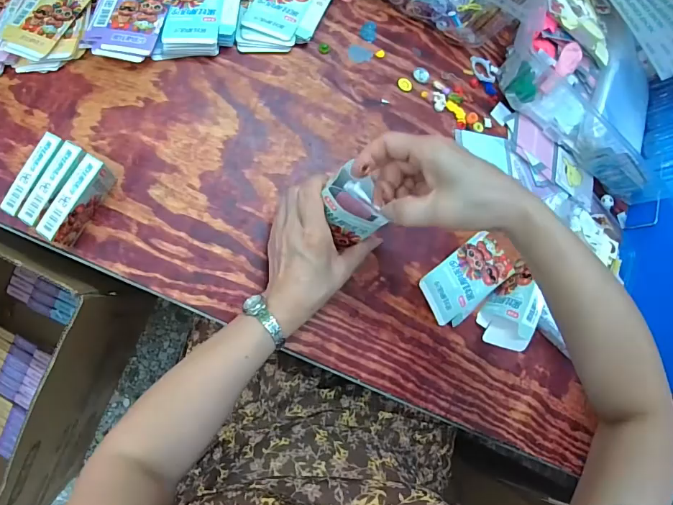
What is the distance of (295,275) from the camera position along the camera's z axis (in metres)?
0.405

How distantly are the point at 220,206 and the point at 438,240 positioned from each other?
0.852 feet

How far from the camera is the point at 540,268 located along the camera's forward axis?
320 mm

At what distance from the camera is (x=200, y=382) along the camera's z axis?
339 mm

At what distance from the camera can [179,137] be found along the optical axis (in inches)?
18.28

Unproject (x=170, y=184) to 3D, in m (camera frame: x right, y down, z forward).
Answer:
(-0.178, -0.078, 0.456)

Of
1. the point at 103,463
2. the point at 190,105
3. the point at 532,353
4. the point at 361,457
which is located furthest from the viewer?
the point at 532,353

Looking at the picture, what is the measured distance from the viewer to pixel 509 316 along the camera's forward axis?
494 millimetres

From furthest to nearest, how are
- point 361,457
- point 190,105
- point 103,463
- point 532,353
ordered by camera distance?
point 532,353, point 190,105, point 361,457, point 103,463

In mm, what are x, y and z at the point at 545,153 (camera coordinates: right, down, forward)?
(319, -155, 603)

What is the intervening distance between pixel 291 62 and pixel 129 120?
0.208m

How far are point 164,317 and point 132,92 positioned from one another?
694 millimetres

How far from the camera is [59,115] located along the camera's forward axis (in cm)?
43.2

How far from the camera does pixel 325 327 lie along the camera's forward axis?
0.476 meters

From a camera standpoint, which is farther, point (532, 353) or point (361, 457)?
point (532, 353)

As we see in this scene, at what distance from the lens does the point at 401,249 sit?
519mm

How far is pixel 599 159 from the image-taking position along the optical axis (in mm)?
593

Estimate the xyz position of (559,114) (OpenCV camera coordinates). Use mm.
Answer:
(343, -213, 584)

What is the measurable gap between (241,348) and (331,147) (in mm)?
262

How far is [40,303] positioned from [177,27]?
74.2cm

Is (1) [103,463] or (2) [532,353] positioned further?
(2) [532,353]

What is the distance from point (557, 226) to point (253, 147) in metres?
0.327
